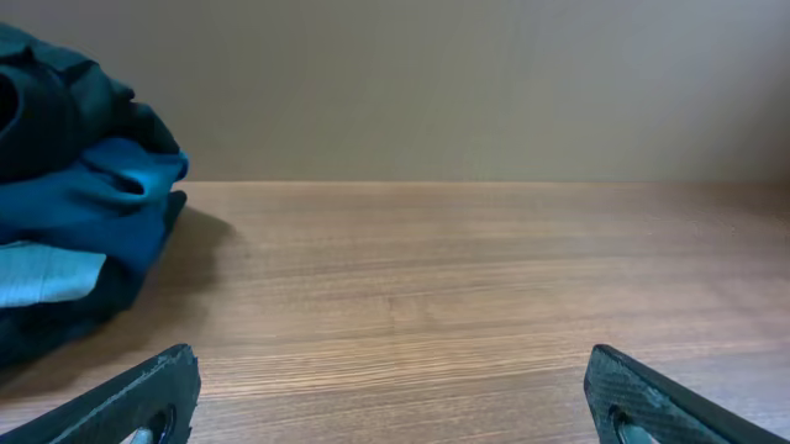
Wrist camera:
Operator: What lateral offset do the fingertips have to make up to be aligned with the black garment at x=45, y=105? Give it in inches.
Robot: My estimate is 9.1 in to the left.
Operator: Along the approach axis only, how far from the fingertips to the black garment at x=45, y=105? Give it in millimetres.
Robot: Approx. 198 mm.
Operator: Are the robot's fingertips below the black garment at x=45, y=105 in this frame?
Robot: Yes.
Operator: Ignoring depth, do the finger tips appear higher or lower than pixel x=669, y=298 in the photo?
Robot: The finger tips are lower in the photo.
